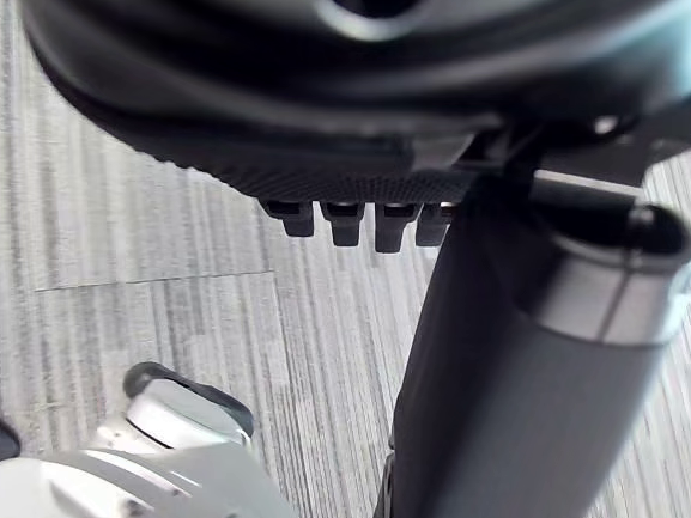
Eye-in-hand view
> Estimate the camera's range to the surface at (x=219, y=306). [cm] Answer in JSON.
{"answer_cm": 57.1}
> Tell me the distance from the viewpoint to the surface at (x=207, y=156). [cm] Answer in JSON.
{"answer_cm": 5.9}
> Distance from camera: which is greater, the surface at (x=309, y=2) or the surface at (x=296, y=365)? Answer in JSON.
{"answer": "surface at (x=296, y=365)"}
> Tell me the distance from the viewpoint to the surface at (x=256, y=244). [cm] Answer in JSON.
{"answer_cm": 61.3}
